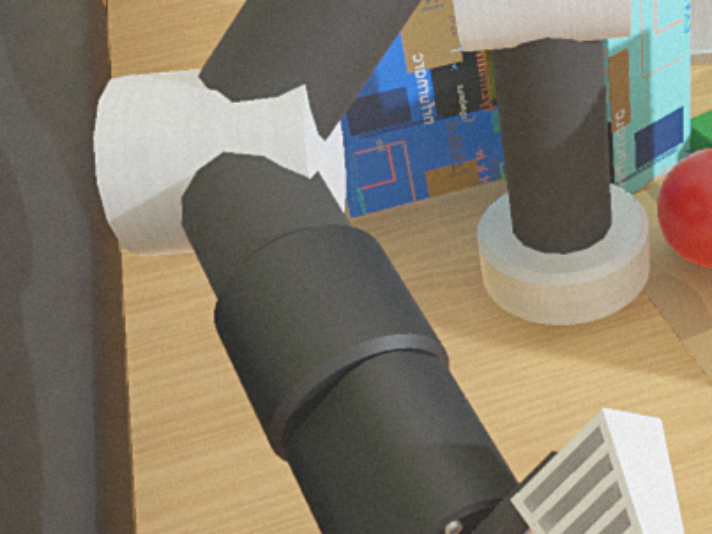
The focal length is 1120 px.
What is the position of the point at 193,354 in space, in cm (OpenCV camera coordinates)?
(-8.3, 4.5, 60.3)

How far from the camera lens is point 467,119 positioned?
0.640 meters

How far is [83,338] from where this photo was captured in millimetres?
622

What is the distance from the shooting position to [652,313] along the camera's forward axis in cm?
56.0

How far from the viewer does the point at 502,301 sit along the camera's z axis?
1.882ft

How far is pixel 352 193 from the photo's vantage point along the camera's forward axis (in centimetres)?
65.7

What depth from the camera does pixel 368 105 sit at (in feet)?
2.044

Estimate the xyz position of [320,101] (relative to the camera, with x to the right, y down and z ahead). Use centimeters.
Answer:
(-1.3, -5.9, 40.5)

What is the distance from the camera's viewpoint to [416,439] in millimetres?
317

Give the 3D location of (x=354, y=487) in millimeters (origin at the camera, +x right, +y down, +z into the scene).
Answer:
(0, 63, 324)

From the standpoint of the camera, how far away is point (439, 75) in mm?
619

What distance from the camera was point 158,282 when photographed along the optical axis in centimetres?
65.6
